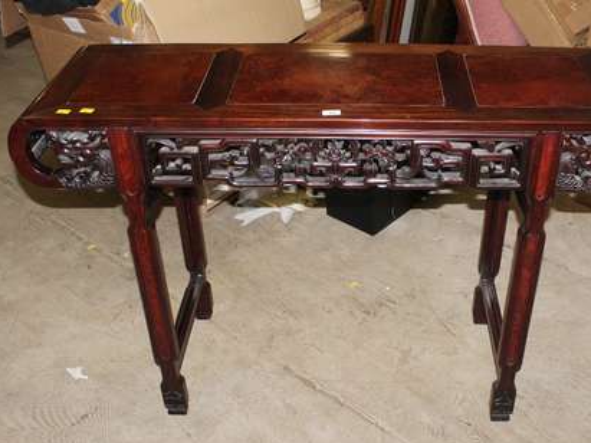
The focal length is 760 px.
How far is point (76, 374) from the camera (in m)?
2.258
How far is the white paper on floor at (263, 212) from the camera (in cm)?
292.0
